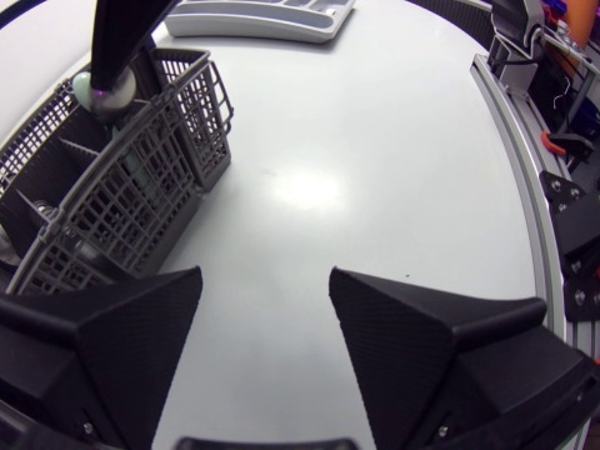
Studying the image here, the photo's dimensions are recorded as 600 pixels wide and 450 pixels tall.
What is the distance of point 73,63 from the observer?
460mm

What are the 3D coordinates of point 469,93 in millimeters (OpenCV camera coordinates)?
(271, -195, 350)

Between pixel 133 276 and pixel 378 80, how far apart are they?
0.375 metres

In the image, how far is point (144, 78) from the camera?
0.643 feet

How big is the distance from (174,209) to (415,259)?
202 millimetres

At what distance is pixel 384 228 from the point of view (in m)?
0.238

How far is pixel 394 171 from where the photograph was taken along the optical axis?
26.8cm

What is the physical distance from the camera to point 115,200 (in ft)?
0.472

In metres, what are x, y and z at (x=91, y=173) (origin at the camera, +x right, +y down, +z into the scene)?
(-0.112, -0.027, 0.121)

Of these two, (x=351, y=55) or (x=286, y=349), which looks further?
(x=351, y=55)

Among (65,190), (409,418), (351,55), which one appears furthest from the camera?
(351,55)

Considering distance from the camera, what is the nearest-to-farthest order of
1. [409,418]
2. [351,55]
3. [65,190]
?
[409,418]
[65,190]
[351,55]

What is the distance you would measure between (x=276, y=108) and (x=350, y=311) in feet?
0.915

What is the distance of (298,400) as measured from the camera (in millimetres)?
171

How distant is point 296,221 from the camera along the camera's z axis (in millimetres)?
240

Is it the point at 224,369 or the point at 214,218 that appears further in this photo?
the point at 214,218

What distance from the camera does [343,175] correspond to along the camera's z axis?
0.869ft

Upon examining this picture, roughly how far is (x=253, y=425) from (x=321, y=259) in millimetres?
138

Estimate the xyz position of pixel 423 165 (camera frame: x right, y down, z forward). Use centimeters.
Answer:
(13.0, -5.9, 27.3)

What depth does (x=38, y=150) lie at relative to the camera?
0.128 meters

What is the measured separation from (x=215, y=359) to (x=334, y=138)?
9.35 inches

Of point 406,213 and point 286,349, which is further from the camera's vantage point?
point 406,213

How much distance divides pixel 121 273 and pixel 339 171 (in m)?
0.208
